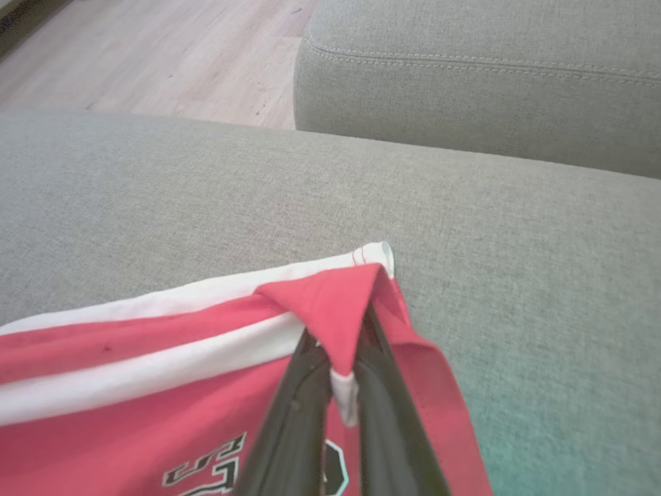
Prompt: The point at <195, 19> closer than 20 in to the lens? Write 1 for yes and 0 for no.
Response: 0

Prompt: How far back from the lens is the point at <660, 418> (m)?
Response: About 0.105 m.

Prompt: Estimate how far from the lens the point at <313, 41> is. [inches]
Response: About 16.2 in.

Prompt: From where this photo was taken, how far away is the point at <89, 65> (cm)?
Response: About 142.1 cm.

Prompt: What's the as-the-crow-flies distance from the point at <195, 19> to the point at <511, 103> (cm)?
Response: About 147.9 cm.

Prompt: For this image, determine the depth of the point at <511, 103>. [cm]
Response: About 31.8 cm.

